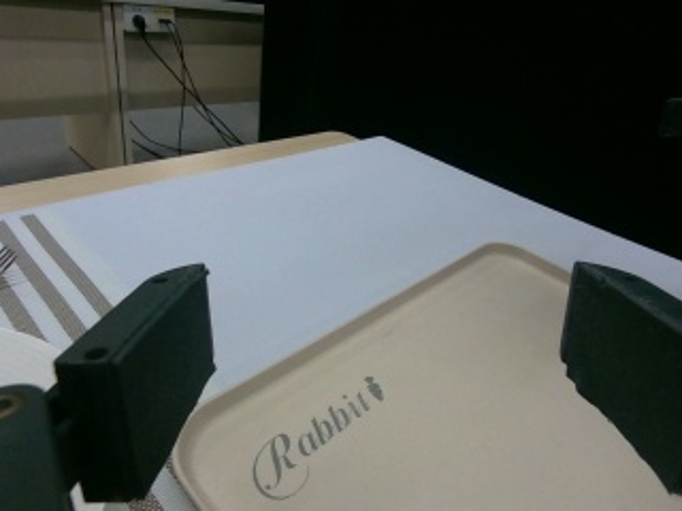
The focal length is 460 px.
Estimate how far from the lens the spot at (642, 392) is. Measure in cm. 7.7
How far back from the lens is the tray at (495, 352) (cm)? 34.3
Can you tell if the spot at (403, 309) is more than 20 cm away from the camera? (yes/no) yes
